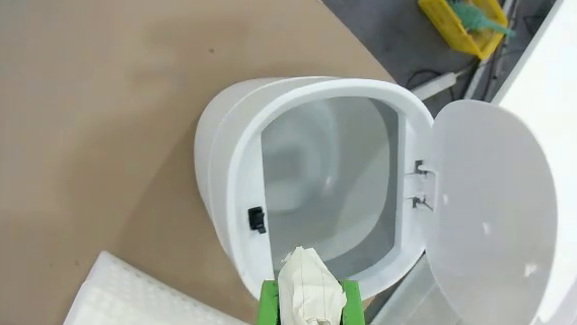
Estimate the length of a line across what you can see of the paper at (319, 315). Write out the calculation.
True span ~ 2.1 cm
Opposite edges: (280, 317), (341, 314)
Apparent span = sqrt((341 - 280)**2 + (317 - 314)**2) = 61 px
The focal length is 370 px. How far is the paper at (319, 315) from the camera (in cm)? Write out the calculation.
Depth = focal length * true span / apparent span = 370 * 2.1 / 61 = 12.7 cm
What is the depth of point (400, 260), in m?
0.232
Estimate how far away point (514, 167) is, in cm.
14.0
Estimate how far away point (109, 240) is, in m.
0.274
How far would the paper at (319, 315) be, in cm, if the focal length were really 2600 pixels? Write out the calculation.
Depth = focal length * true span / apparent span = 2600 * 2.1 / 61 = 89.5 cm
